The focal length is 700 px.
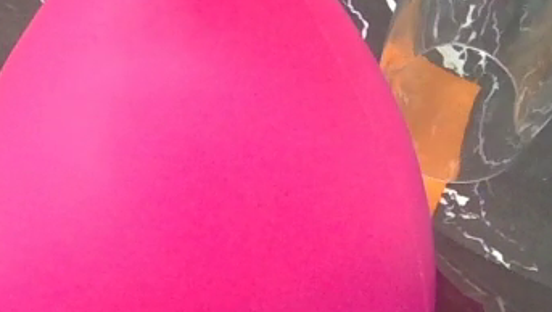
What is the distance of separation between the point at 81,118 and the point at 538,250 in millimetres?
350

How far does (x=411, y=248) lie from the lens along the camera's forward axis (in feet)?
0.286

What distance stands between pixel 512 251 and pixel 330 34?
328 mm

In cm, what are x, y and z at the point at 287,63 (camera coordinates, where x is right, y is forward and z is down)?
(0.1, 7.6, -1.0)

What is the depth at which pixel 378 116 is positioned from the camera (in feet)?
0.272

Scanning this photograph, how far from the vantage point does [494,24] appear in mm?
179

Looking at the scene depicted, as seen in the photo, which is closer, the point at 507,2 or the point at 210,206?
the point at 210,206

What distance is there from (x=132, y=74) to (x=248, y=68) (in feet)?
0.040

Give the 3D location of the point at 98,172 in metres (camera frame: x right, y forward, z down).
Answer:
(-0.019, 0.072, 0.002)

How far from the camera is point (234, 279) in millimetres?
73

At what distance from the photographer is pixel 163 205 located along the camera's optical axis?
0.234 ft

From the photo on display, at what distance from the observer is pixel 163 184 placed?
0.234 ft

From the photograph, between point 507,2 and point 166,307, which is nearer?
point 166,307

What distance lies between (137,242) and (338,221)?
0.022 m

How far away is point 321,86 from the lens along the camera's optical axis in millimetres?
77

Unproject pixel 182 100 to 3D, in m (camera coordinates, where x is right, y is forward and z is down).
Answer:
(-0.010, 0.072, -0.006)

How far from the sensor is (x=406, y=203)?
86 millimetres

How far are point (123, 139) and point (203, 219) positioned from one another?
0.012 meters

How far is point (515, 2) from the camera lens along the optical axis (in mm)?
171

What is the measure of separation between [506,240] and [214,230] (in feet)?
1.107
